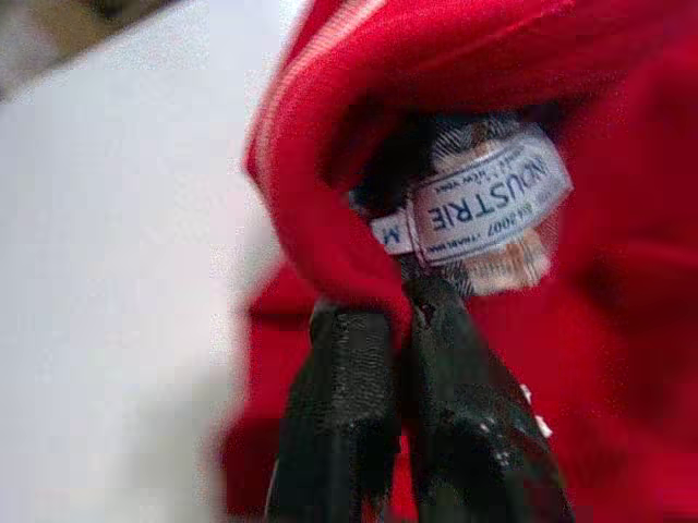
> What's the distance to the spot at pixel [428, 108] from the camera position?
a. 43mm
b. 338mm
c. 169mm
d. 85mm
d. 85mm
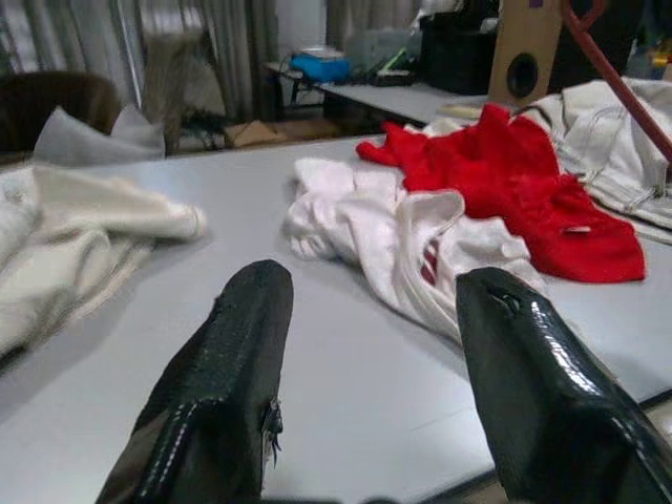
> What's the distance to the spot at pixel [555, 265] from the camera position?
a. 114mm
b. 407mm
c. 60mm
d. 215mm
b. 407mm
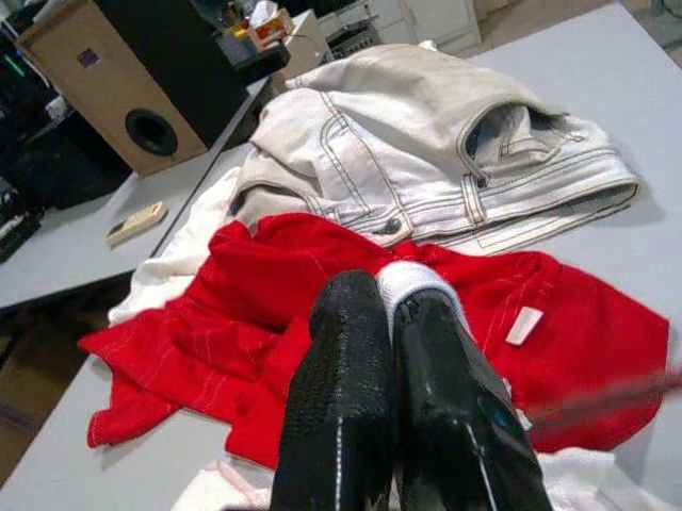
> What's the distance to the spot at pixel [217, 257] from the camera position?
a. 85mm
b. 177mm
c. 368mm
c. 368mm
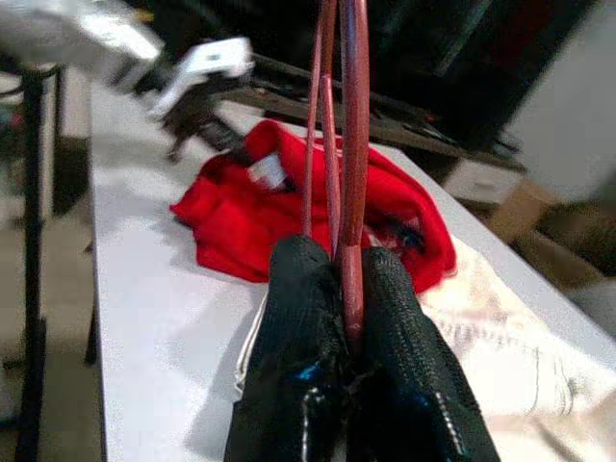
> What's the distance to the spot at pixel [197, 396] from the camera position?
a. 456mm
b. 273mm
b. 273mm
